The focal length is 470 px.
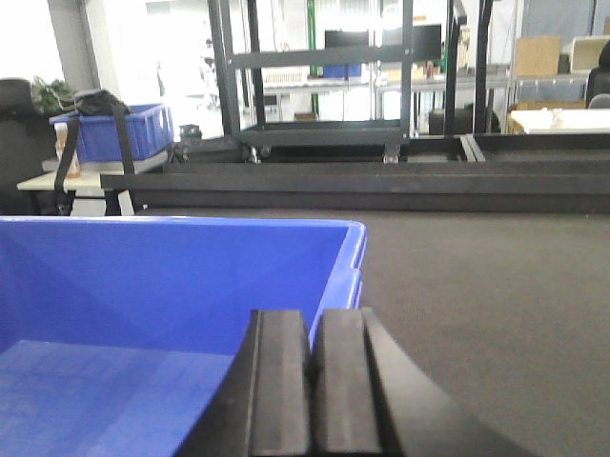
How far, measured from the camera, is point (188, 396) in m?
0.492

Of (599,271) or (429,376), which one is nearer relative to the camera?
(429,376)

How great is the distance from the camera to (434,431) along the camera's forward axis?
0.228ft

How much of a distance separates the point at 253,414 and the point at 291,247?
1.371 ft

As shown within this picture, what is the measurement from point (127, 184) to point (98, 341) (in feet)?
2.322

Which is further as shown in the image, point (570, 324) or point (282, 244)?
point (570, 324)

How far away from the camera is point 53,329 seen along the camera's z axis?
0.581m

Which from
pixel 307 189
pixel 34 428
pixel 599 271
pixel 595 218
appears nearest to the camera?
pixel 34 428

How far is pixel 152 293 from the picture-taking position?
541 millimetres

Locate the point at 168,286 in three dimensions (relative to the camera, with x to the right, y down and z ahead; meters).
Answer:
(-0.152, 0.084, 0.534)

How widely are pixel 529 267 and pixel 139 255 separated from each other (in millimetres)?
585

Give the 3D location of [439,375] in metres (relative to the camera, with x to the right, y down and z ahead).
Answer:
(0.148, 0.177, 0.513)

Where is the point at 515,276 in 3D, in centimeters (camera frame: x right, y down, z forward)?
(32.3, 9.8, 72.1)

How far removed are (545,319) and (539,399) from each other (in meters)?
0.163

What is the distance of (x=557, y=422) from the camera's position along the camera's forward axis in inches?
17.40

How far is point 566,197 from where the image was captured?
97.2cm

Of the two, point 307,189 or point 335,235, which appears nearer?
point 335,235

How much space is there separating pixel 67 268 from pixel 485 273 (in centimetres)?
58.7

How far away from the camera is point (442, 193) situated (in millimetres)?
1020

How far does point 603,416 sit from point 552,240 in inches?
17.88

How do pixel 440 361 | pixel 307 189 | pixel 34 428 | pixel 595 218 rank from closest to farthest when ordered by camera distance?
pixel 34 428 < pixel 440 361 < pixel 595 218 < pixel 307 189

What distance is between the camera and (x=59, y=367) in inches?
21.25

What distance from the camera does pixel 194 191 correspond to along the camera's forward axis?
3.914 ft
